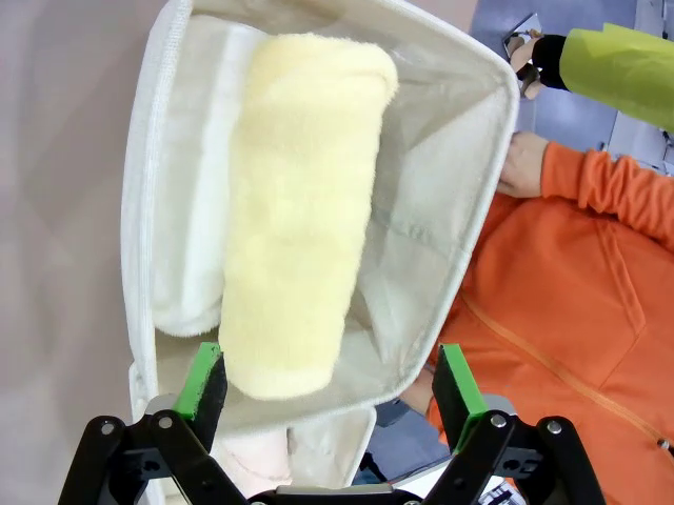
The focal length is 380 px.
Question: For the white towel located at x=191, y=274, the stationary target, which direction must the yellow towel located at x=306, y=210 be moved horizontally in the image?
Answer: Left.

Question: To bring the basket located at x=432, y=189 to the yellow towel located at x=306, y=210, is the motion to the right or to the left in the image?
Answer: Left.

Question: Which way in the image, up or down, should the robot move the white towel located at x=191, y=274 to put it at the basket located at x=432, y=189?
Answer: Up.

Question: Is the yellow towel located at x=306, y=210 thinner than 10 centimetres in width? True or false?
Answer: True.

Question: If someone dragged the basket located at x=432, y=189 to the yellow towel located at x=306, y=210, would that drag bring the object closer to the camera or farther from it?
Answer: Closer.

